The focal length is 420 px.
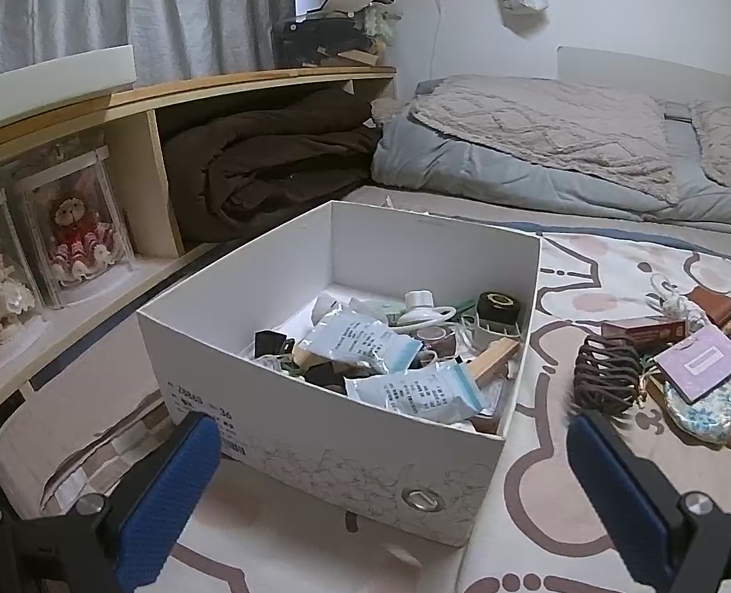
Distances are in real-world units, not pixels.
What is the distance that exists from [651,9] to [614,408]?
4.307ft

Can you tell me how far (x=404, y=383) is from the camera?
0.30 metres

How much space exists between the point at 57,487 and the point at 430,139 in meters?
0.95

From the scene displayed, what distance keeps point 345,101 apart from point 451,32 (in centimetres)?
58.5

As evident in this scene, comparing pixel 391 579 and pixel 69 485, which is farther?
pixel 69 485

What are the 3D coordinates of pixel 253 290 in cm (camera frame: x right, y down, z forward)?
(-11.2, -0.6, 40.4)

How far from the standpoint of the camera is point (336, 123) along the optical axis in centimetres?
85.2

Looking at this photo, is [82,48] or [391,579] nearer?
[391,579]

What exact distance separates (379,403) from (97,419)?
0.30 m

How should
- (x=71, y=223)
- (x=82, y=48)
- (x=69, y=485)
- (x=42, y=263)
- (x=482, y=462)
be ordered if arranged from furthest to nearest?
(x=82, y=48)
(x=71, y=223)
(x=42, y=263)
(x=69, y=485)
(x=482, y=462)

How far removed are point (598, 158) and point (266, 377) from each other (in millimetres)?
926

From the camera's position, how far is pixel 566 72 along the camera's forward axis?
1070 mm

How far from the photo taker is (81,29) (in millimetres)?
582

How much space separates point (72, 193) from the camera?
1.778ft

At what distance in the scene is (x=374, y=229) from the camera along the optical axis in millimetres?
501

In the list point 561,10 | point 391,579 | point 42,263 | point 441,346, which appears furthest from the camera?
point 561,10

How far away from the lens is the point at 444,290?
49.3 centimetres

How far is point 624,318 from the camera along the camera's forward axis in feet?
1.46

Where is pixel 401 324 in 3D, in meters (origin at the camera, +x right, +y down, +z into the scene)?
(0.037, 0.029, 0.432)

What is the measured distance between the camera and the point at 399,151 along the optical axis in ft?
3.11

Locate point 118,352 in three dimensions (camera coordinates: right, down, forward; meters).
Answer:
(-0.318, 0.070, 0.462)

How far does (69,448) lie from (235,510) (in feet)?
0.69

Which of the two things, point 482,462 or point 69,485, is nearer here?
point 482,462
